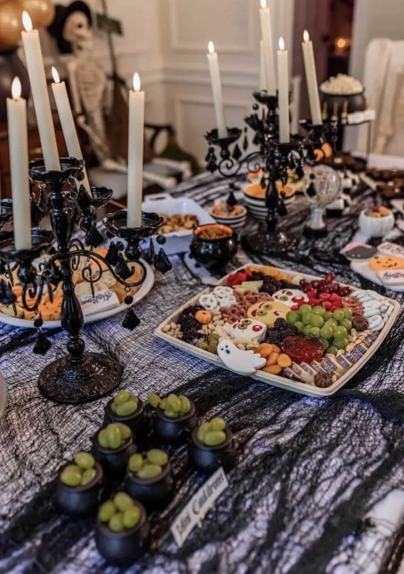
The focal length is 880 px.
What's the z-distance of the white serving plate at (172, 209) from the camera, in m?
It's roughly 1.764 metres from the lens.

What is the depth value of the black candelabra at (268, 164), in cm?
It's about 160.9 centimetres away.

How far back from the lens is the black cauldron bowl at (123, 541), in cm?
It's roughly 95.5 centimetres from the lens.

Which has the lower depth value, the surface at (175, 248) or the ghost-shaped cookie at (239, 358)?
The ghost-shaped cookie at (239, 358) is the nearer one.

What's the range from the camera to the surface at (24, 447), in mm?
Approximately 1134 millimetres.

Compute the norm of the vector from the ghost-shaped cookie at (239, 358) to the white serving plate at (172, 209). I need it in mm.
I'd say 603 millimetres.

